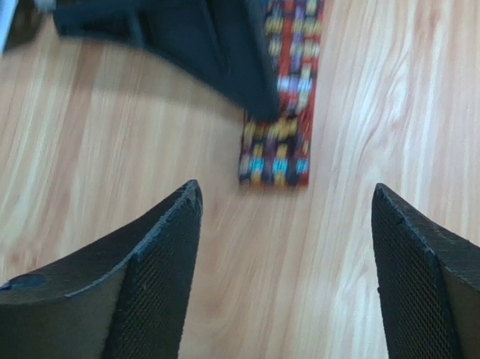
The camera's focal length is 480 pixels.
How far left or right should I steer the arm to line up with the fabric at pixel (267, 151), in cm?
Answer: 1.2 centimetres to the left.
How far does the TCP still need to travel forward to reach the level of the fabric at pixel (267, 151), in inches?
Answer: About 3.5 inches.
